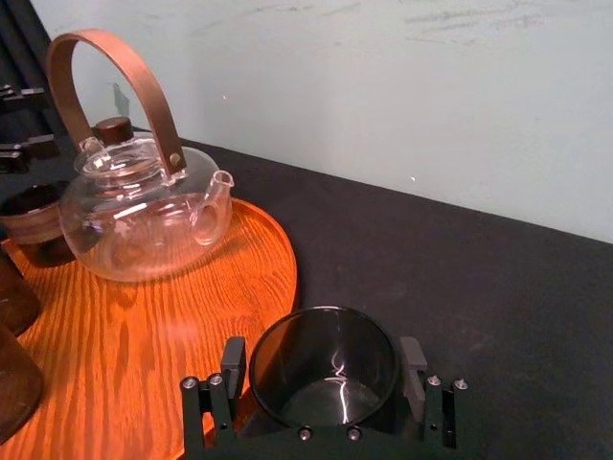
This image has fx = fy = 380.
Which one is more in the foreground, the point at column 579, row 257 or the point at column 38, row 100?
=> The point at column 579, row 257.
Has the point at column 87, row 391 got more than 0.1 meters of space between it and the camera?
=> Yes.
distance camera the point at column 215, row 20
Report lengths in m.
=> 0.478 meters.
How far from the camera would you say the point at column 33, row 174 is? Report lengths in m.
=> 0.607 meters.
i need the depth for the point at column 133, row 408
Report lengths in m.
=> 0.224 meters.
If you stretched a string from the point at column 533, row 126 straight to the point at column 215, row 20, how long would it be? Report lengths in m.
=> 0.395 meters.
